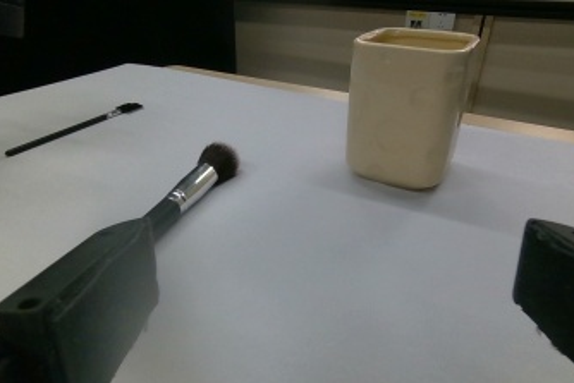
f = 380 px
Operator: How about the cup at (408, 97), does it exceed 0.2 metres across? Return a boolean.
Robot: false
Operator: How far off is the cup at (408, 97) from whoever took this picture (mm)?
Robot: I'd estimate 261 millimetres.
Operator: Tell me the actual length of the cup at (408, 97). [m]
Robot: Looks like 0.13 metres.
